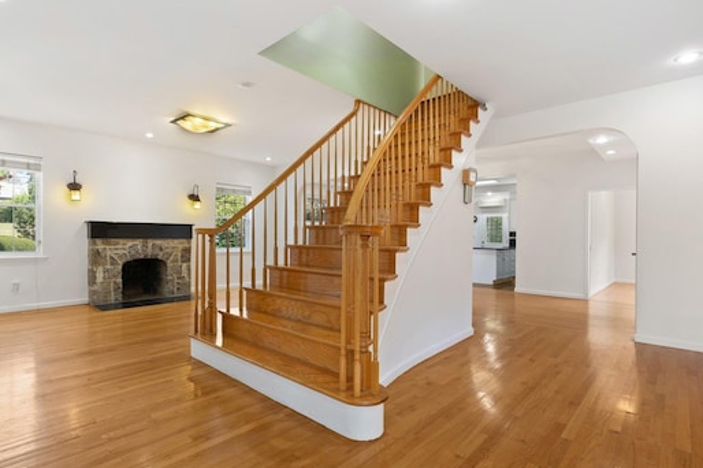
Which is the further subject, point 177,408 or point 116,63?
point 116,63

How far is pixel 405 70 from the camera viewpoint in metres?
5.59

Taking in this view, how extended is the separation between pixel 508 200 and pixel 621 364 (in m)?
8.17

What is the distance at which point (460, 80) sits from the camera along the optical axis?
374 centimetres

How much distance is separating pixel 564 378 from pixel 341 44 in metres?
3.74

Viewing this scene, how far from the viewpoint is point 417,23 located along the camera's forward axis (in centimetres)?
271

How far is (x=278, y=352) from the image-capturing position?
9.50 ft

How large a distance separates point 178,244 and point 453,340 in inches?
186

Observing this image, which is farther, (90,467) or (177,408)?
(177,408)

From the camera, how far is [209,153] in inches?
275

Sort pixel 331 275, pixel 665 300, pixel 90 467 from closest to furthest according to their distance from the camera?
pixel 90 467, pixel 331 275, pixel 665 300

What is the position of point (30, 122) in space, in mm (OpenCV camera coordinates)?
(-4413, -1533, 4839)

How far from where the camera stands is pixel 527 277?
765 cm

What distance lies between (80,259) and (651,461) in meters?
6.55

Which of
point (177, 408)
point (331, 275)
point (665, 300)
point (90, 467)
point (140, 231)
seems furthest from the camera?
point (140, 231)

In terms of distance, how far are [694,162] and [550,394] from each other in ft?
9.42

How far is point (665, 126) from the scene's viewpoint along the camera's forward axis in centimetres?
408

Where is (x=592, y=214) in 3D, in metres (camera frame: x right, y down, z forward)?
(4.45, -0.37, 7.55)

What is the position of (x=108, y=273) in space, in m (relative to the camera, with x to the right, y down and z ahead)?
(-3.70, 0.59, 5.49)

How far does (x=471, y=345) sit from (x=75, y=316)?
4.81 m

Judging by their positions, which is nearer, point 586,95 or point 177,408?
point 177,408

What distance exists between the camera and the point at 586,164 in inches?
284

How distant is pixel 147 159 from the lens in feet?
20.0
